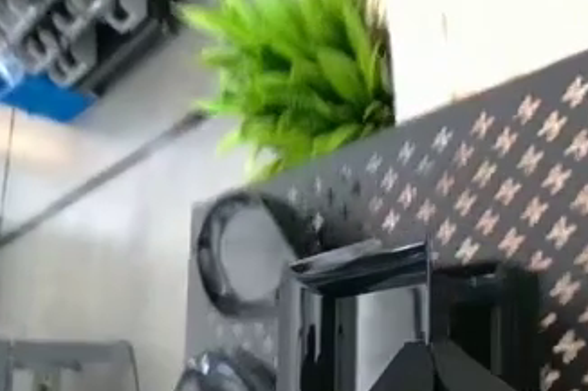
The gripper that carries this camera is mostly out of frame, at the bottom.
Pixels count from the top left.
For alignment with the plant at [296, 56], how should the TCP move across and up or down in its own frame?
left: 0.051 m, up: 0.057 m
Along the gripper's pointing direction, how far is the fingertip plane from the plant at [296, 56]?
~0.204 m
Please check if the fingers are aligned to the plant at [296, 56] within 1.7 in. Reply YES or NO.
NO
